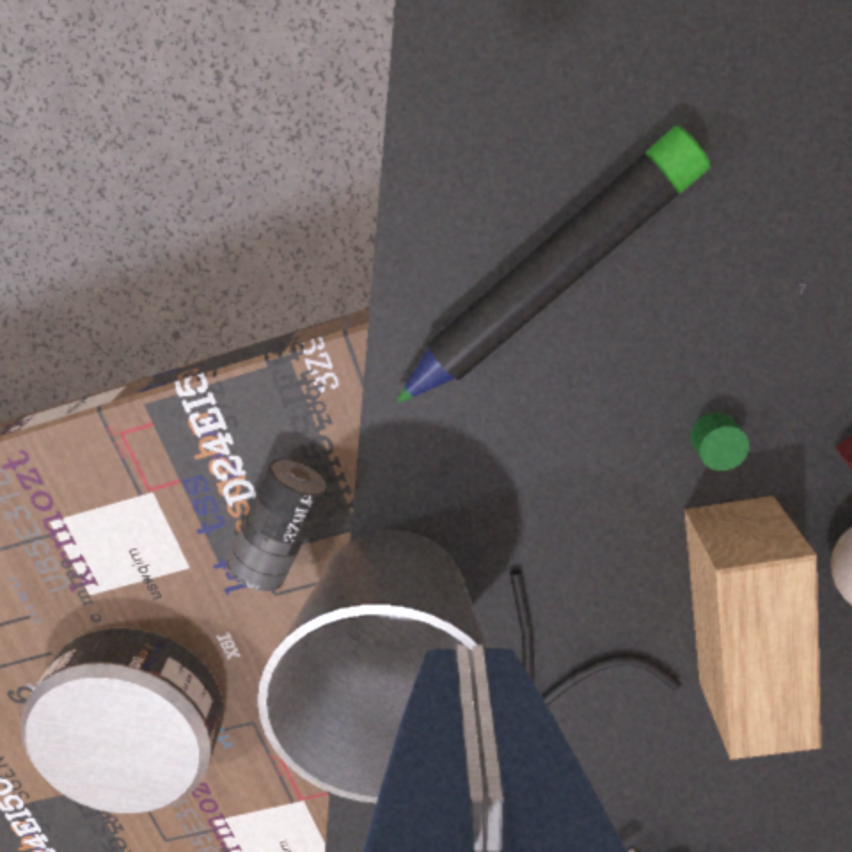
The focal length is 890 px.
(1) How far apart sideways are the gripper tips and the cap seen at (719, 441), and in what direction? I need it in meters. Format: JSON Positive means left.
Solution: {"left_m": -0.109}
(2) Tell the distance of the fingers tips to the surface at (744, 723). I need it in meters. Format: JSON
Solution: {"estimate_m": 0.237}
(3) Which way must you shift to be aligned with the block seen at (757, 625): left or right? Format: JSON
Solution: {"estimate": "right"}
